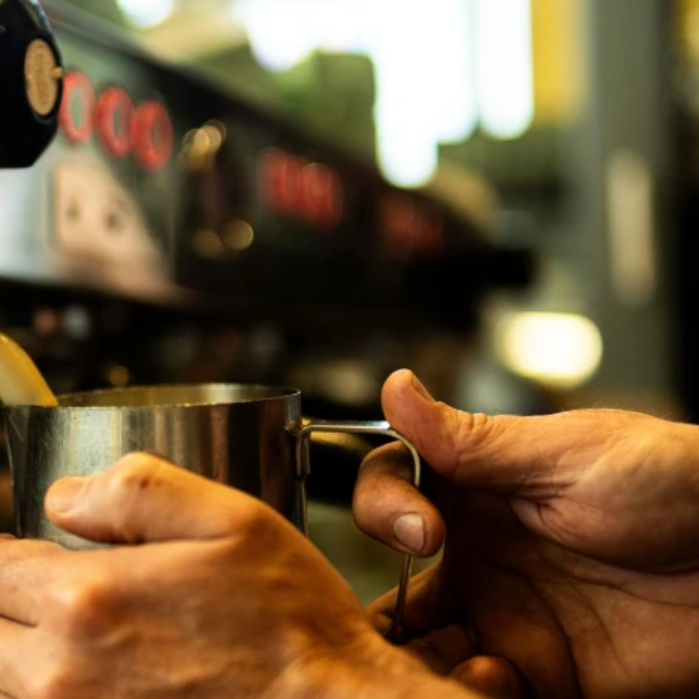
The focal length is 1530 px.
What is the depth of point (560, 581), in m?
0.62
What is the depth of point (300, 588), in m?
0.46
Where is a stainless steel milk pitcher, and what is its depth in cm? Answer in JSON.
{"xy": [180, 436], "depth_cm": 46.3}
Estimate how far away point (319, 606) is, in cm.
46.0
